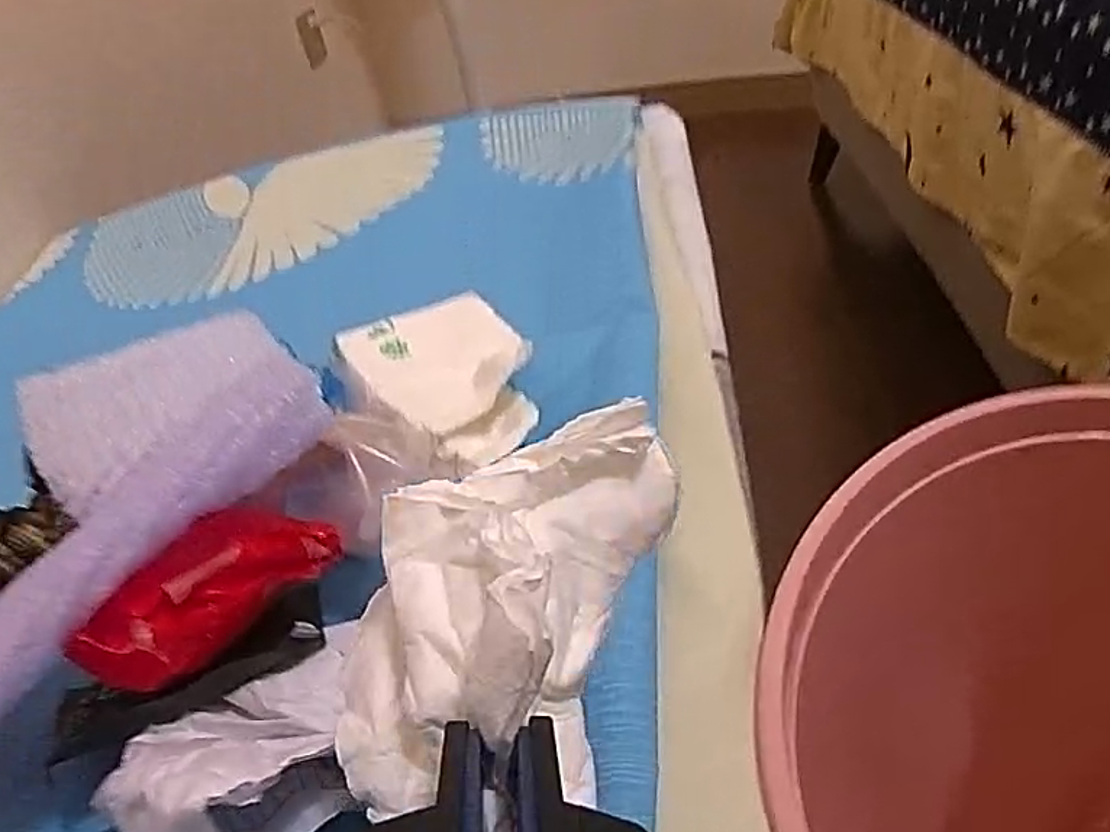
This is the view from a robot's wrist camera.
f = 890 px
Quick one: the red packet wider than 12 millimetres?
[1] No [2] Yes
[2] Yes

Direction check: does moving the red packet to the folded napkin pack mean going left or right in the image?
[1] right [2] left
[1] right

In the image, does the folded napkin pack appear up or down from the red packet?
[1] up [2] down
[1] up

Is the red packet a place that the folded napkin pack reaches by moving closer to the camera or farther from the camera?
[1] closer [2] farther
[1] closer

